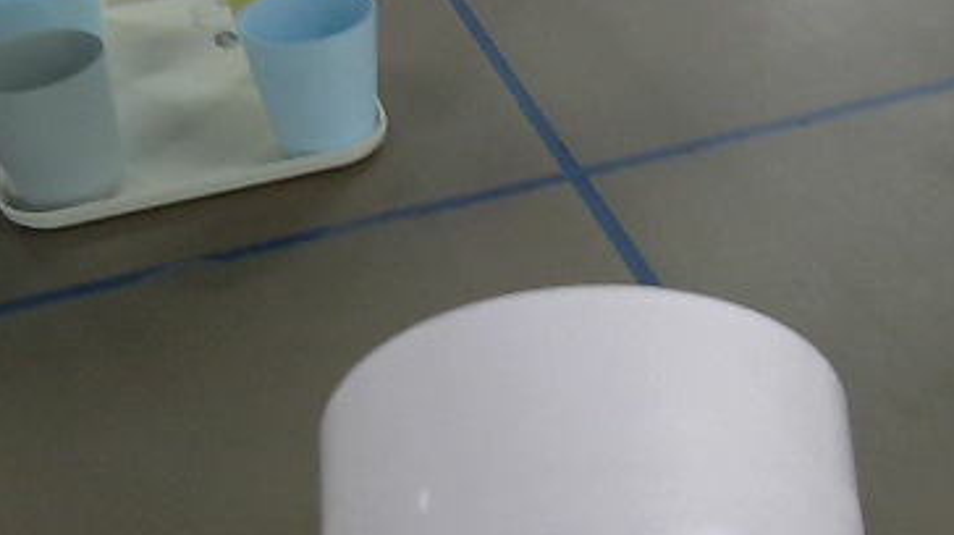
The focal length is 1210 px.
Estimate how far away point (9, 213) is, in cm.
64.8
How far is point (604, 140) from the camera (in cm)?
67.1
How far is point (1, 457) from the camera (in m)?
0.51
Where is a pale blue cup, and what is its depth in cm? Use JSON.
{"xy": [307, 35], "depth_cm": 66.6}
